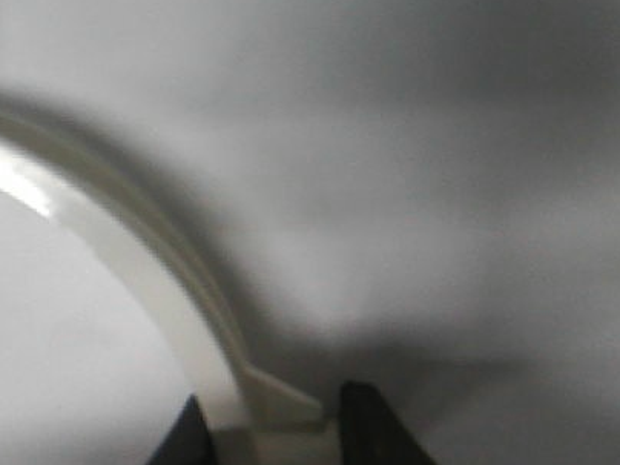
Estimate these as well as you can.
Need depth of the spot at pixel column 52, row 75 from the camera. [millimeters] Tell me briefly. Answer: 114 mm from the camera.
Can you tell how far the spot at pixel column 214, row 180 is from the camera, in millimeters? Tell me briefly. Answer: That's 116 mm.
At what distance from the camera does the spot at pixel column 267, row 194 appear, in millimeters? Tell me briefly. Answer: Depth: 116 mm.
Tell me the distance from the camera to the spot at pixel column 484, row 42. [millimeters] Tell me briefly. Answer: About 111 mm.
